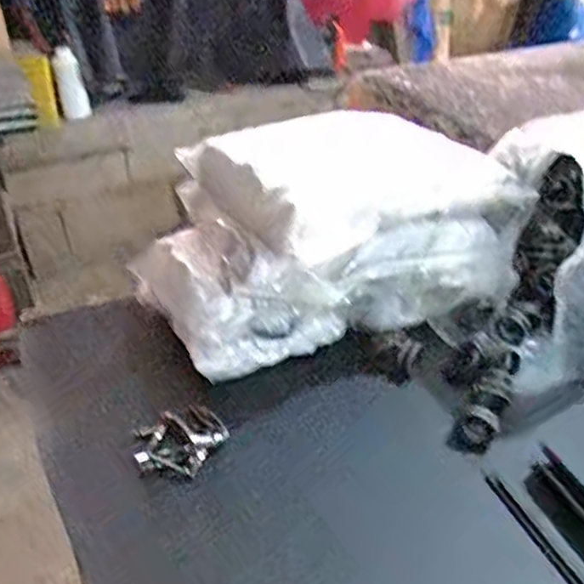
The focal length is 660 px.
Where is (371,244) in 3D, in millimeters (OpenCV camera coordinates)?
(70, -41, 577)

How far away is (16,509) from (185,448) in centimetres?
112.2

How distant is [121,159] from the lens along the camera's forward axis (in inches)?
86.21

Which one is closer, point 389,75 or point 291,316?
point 291,316

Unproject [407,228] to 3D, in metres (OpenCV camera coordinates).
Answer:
(0.102, -0.056, 0.587)

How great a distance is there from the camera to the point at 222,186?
2.045 ft

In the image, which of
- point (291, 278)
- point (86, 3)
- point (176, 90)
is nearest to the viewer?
point (291, 278)

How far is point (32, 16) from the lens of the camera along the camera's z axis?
6.390 feet

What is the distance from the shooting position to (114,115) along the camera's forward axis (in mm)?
2260

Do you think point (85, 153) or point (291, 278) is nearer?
point (291, 278)

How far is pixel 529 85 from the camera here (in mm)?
1402

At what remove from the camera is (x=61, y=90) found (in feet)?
7.02

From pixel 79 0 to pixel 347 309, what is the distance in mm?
1826

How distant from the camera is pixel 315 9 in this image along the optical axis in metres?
2.43

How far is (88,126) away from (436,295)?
1.82 metres

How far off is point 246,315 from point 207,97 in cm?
184.1

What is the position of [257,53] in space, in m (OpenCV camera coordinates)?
(-0.123, -0.859, 2.386)

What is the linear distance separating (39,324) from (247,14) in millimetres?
1874

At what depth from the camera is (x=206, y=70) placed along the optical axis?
2.36m

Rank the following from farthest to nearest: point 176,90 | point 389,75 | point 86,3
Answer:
point 176,90
point 86,3
point 389,75

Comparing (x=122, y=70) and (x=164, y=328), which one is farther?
(x=122, y=70)

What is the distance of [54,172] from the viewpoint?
6.843 feet

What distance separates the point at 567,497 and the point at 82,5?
206.1cm
